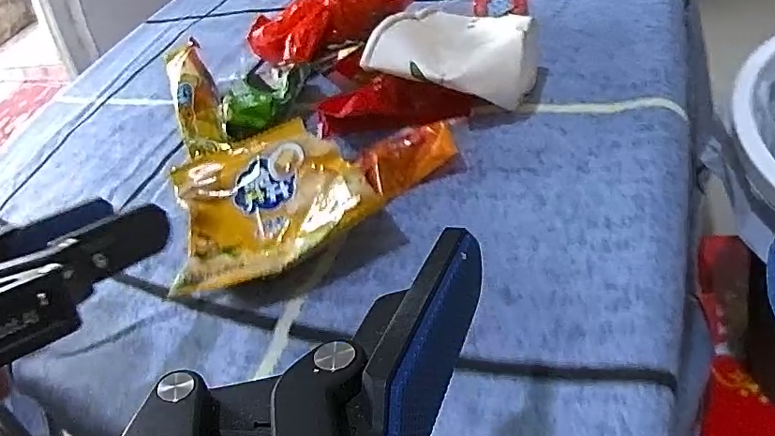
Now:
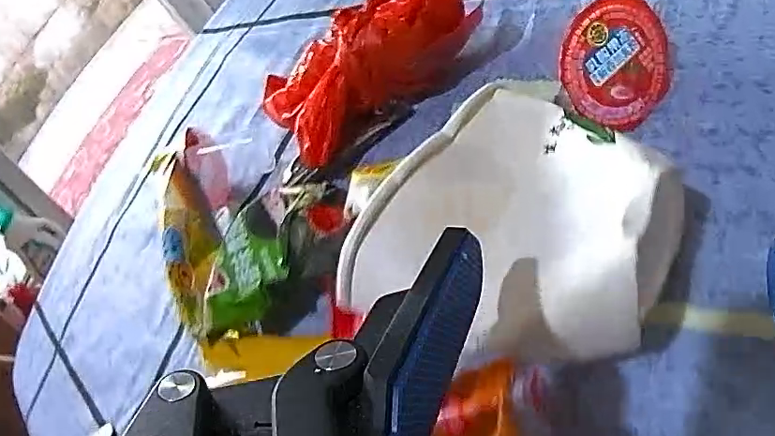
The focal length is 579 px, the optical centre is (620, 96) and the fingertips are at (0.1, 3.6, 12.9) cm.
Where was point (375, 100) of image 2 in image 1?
[342, 34]
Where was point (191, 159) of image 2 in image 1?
[198, 53]
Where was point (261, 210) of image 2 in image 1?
[258, 79]
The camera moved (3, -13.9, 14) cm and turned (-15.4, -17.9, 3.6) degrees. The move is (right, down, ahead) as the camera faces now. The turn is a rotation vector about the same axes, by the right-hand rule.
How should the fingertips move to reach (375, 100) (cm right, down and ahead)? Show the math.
Same point in image 1: (342, 34)
Lens distortion: large, but it mostly cancels out here
Without the rotation = (342, 34) rotated by (15.4, 17.9, -3.6) degrees = (524, -107)
Shift in y = -107 − 100 = -207 px
Pixels from centre = -107 − 96 = -203 px
Depth = (focal length × move down − pixels from centre × move ahead) ÷ shift = (579 × (-13.9) − (-203) × 14) ÷ (-207) = (-8048.1 − (-2842)) ÷ (-207) = -5206.1 ÷ (-207) = 25.2 cm
Right of the camera ≈ -11.4 cm
Down from the camera ≈ 0.2 cm
From the fingertips = (right, down, depth) − fingertips = (-11.4, 0.2, 25.2) − (0.1, 3.6, 12.9) = (-11.5, -3.4, 12.3) cm
Between the fingers? no
